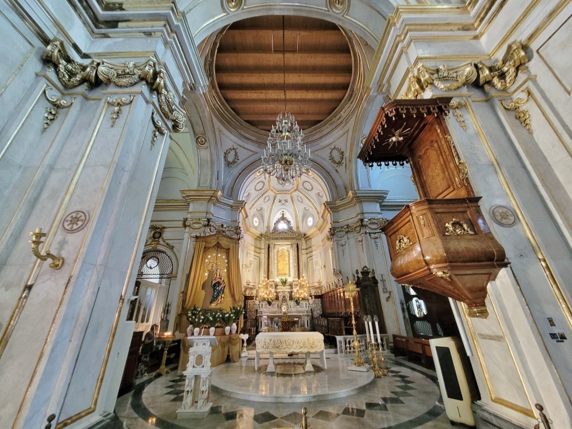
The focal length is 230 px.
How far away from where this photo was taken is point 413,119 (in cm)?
302

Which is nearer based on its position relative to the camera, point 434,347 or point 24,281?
point 24,281

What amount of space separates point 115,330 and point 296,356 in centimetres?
614

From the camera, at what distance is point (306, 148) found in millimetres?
10875

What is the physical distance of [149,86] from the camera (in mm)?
3064

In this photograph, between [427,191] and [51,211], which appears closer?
[51,211]

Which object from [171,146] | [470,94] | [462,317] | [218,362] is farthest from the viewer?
[171,146]

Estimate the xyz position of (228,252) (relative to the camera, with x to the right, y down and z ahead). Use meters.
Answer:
(-2.23, 1.47, 8.79)

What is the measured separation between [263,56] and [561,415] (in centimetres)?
1016

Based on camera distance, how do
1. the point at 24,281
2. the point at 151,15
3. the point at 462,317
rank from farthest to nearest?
1. the point at 151,15
2. the point at 462,317
3. the point at 24,281

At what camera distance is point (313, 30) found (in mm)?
7590

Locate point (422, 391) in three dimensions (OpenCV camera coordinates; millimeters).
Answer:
(2235, 2905, 3705)

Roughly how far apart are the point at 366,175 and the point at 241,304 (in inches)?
300

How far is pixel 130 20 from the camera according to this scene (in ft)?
11.0

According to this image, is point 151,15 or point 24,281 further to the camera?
point 151,15

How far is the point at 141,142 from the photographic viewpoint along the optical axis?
9.19 feet

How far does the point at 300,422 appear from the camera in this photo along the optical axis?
277cm

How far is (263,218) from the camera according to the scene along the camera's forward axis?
15148 mm

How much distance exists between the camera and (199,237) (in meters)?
8.51

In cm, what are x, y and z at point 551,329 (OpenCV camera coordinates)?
(219, 95, 186)

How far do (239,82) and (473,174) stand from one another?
9.21 m

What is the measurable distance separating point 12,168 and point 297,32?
8296mm

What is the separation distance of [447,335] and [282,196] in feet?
40.9
